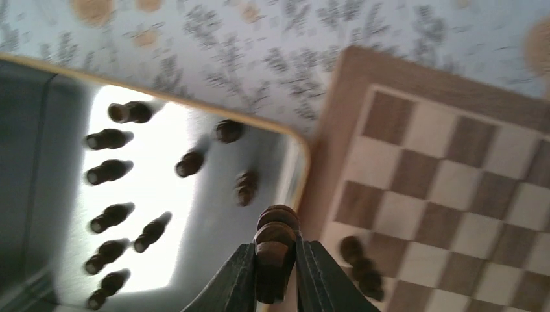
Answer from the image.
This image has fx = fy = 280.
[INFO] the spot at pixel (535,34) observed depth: 20.0 centimeters
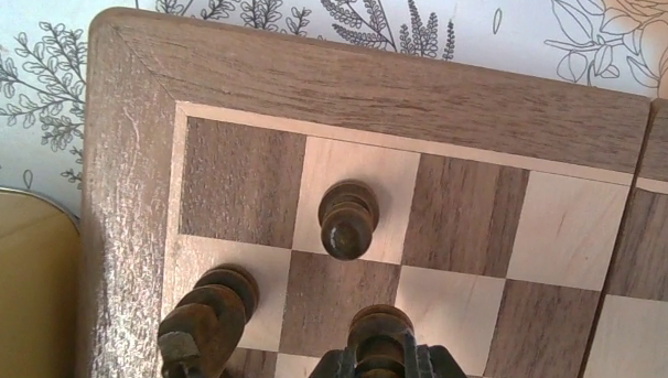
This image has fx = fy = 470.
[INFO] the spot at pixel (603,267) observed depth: 12.5 centimeters
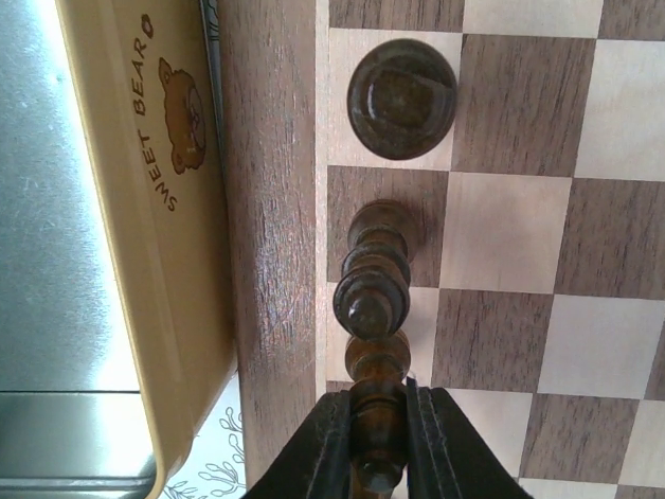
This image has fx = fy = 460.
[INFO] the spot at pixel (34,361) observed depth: 16.7 centimeters
